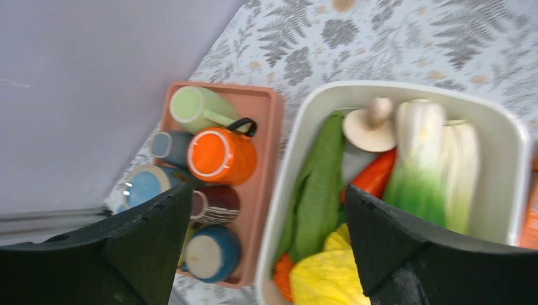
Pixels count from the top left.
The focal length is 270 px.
Which half of the photo, left or right, would you crop off to keep the blue cup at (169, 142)?
Options: right | left
Answer: right
Pushing the blue cup from its right side in the image, would it travel toward the middle or the edge of the photo?
Options: the edge | the middle
Answer: the edge
